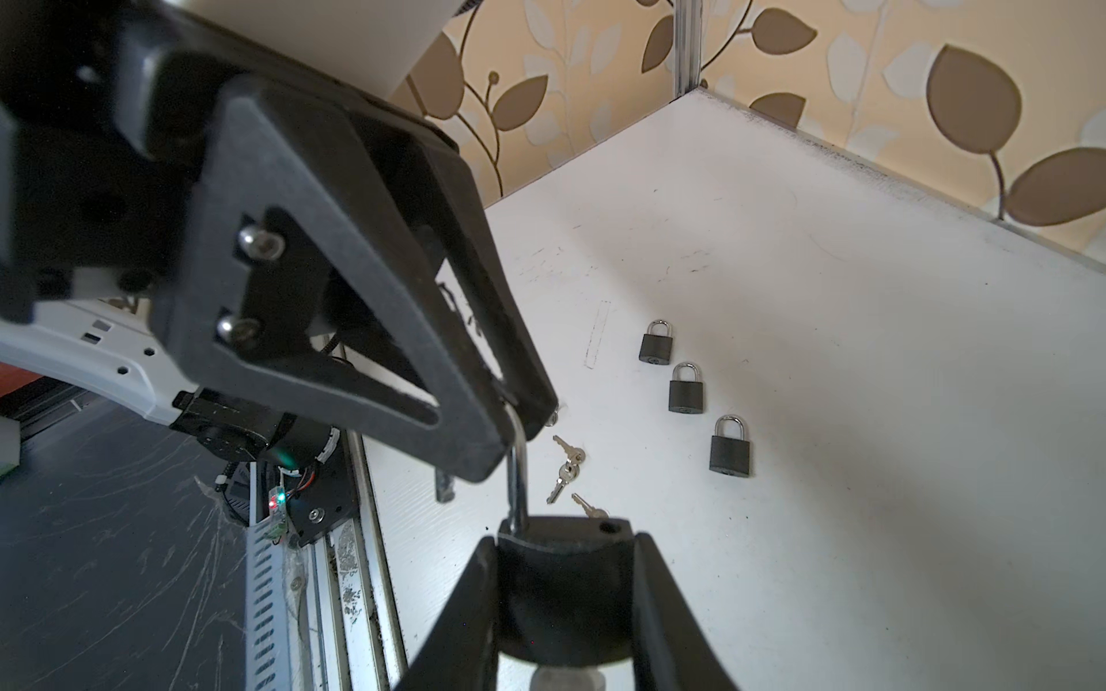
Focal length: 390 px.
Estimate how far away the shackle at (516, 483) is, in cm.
8.5
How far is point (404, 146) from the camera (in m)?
0.106
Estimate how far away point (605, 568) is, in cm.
8.6
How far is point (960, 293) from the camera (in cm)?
38.5
